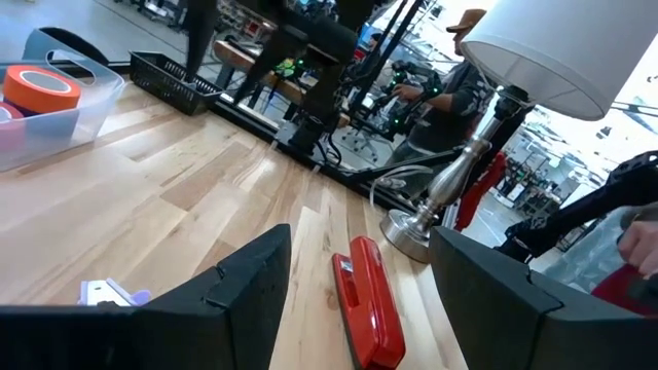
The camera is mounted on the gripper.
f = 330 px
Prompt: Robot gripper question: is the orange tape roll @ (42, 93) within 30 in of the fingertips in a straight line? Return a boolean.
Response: true

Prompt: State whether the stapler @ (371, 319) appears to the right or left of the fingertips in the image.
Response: right

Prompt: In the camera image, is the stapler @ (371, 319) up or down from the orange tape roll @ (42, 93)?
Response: down

